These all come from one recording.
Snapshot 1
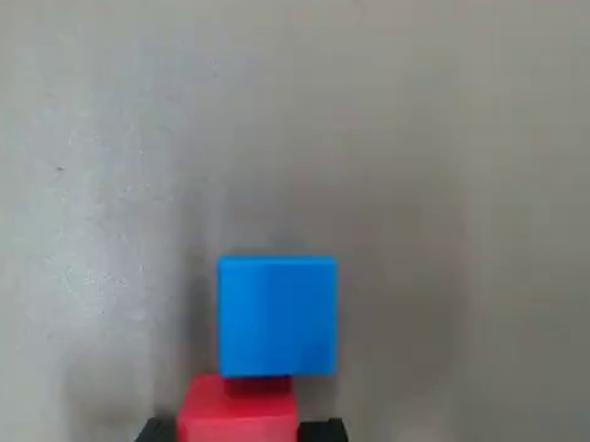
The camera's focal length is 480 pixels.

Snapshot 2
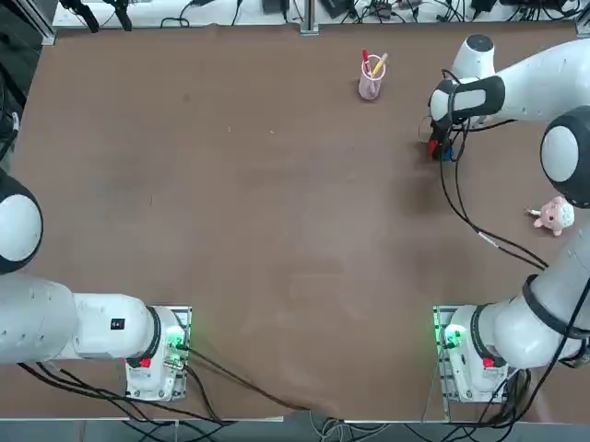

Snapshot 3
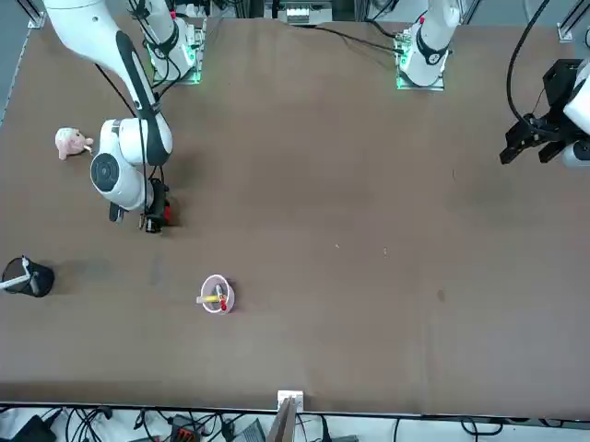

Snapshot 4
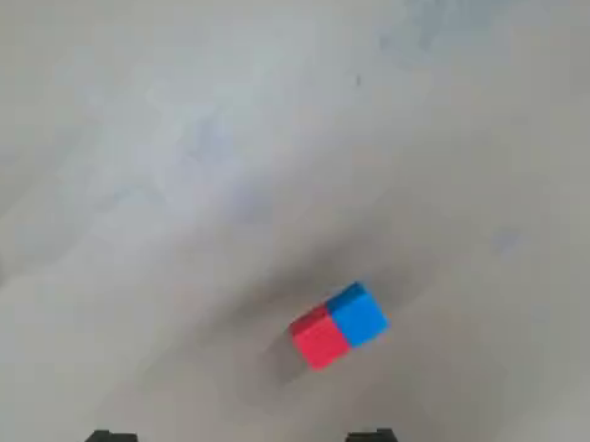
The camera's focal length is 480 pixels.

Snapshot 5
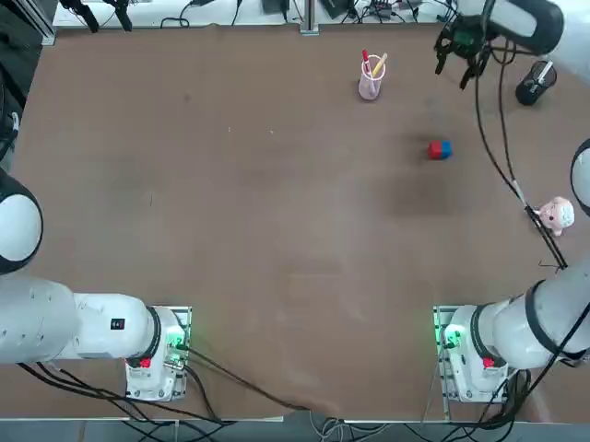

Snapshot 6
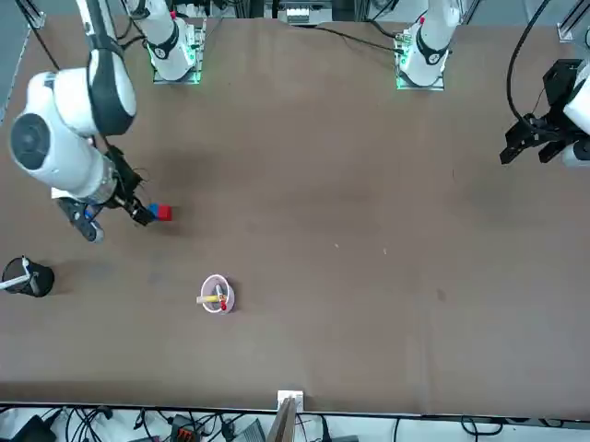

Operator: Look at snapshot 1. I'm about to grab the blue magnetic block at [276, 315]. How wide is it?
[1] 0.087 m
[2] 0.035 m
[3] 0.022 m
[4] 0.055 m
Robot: [2] 0.035 m
